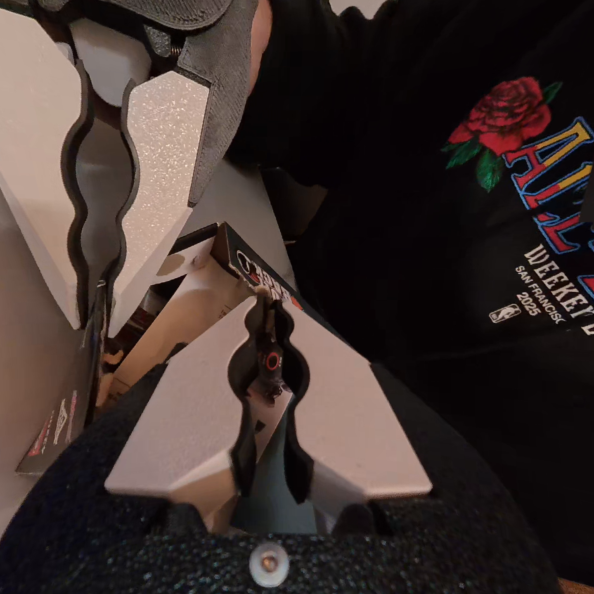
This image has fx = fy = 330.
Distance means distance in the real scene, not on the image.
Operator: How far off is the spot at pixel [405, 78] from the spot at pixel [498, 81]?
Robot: approx. 0.073 metres
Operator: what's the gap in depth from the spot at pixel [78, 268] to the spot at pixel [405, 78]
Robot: approx. 0.184 metres
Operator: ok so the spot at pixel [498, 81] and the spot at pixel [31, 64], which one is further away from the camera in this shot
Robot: the spot at pixel [498, 81]
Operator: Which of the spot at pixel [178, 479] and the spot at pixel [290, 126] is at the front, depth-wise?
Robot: the spot at pixel [178, 479]
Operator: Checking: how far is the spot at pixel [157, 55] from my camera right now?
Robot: approx. 0.115 metres
